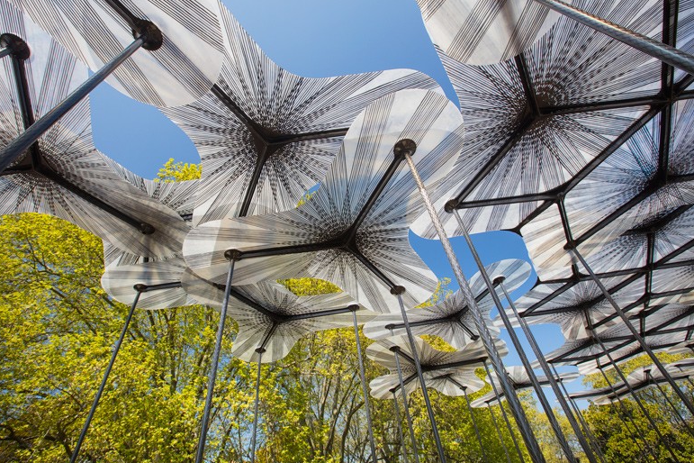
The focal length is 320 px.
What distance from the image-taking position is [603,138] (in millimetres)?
5495

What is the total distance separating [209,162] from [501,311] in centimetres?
532

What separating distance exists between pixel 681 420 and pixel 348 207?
671 inches

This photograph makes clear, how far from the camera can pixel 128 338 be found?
10.5m

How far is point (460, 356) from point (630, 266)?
587 cm

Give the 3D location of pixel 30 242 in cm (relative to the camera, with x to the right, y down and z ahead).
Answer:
(-1016, 36, 1024)

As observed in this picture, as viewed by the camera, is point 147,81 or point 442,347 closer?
point 147,81

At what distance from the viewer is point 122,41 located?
10.4ft

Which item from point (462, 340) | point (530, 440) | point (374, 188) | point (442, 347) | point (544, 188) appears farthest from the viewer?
point (442, 347)

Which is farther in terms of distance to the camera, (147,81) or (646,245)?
(646,245)

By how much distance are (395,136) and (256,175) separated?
263 cm

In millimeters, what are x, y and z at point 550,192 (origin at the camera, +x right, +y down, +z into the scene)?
(4164, -804, 6709)

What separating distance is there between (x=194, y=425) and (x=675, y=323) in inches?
771

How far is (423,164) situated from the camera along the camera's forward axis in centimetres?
469

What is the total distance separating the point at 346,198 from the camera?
5.09 meters

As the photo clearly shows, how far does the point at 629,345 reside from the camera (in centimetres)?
1519

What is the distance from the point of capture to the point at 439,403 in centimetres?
1697

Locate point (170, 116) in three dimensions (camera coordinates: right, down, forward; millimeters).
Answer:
(-2561, -1666, 4655)

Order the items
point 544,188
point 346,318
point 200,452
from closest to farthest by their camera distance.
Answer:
point 200,452, point 544,188, point 346,318

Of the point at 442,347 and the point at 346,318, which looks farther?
the point at 442,347

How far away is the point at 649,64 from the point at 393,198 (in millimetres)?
3841

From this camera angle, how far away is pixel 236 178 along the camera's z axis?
5740 millimetres

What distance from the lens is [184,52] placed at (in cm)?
308
